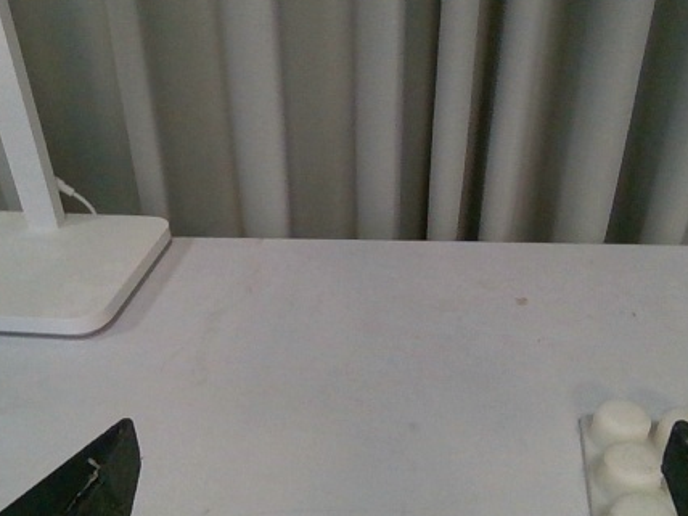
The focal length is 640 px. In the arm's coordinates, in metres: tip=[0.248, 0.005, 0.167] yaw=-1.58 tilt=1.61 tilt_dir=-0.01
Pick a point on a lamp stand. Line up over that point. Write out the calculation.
Lamp stand: at (0, 270)
Going straight down, the gripper lands: below the image
Gap right in the image ≈ -0.259 m
Gap up in the image ≈ 0.339 m
Image right, in the arm's axes = (cos(yaw), sin(yaw)) = (cos(-1.58), sin(-1.58)) = (-0.009, -1.000)
Image up, in the arm's axes = (-sin(yaw), cos(yaw)) = (1.000, -0.009)
Move = gap right × image right + gap up × image up = -0.259 × (-0.009, -1.000) + 0.339 × (1.000, -0.009) = (0.341, 0.256) m
Target = tip + move = (0.248, 0.005) + (0.341, 0.256) = (0.589, 0.261) m
Distance to move = √(0.341² + 0.256²) = 0.426 m
Lined up already (within 0.02 m)? 0.426 ≥ 0.02, so no
